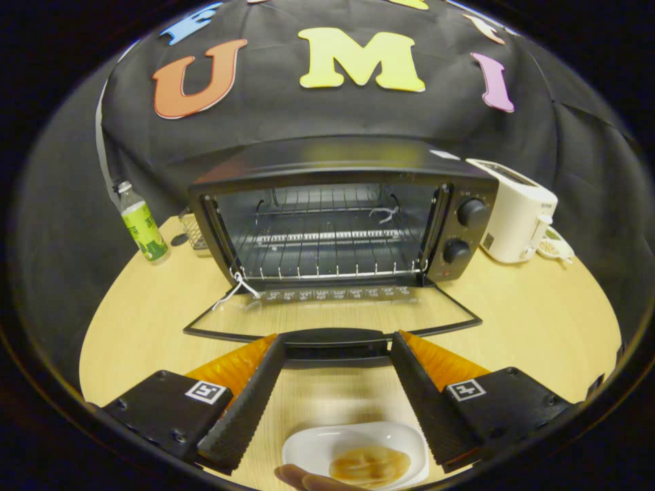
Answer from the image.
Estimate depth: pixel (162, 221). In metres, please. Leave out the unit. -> 0.56
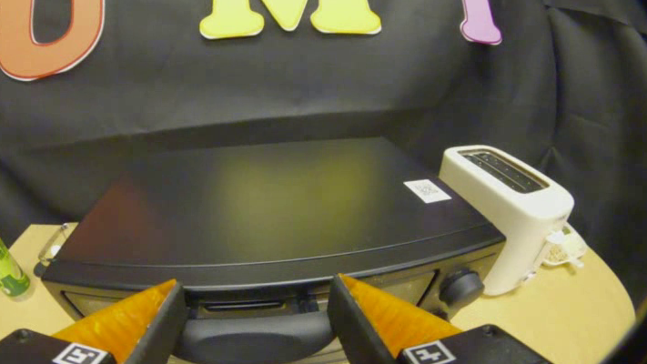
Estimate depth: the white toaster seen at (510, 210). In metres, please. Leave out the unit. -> 0.31
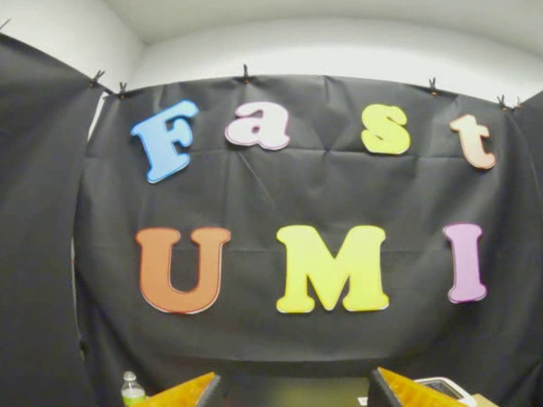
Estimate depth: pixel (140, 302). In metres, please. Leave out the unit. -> 0.89
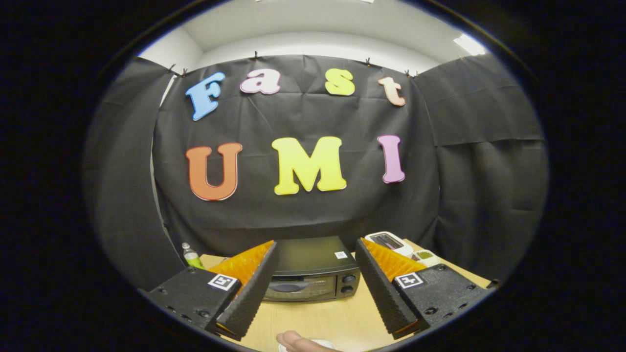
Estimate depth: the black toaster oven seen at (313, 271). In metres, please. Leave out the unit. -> 0.35
